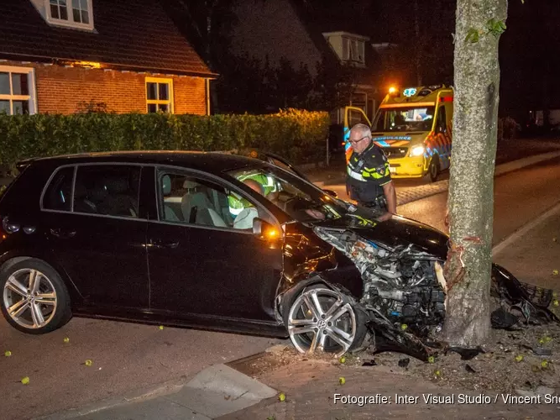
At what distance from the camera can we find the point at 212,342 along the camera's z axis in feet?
19.1

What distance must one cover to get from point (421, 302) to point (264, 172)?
6.37 feet

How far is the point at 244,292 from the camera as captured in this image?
206 inches

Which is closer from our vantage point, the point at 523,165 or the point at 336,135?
the point at 523,165

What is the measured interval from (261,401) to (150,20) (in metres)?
21.6

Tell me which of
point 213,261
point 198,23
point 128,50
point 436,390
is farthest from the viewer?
point 198,23

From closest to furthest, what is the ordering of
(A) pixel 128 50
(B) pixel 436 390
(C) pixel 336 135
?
1. (B) pixel 436 390
2. (A) pixel 128 50
3. (C) pixel 336 135

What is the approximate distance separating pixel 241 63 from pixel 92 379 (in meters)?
28.7

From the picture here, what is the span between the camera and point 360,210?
6.39 meters

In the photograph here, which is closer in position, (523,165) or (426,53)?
(523,165)

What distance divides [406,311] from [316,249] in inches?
35.5

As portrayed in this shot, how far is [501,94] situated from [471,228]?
49874 millimetres

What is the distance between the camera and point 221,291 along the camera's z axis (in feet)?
17.4

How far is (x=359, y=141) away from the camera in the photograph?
700 centimetres

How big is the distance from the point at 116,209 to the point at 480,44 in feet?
11.0

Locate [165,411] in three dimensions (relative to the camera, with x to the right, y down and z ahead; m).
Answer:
(-0.77, 1.36, 4.37)

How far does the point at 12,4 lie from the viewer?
18.9m

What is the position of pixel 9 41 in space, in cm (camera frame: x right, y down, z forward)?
(-750, -467, 1792)

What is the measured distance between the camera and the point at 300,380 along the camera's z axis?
15.4 feet

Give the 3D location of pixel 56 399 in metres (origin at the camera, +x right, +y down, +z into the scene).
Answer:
(-1.61, 1.36, 4.65)

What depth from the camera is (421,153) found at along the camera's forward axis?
58.4ft

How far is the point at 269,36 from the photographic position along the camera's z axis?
36.6m

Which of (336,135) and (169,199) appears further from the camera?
(336,135)
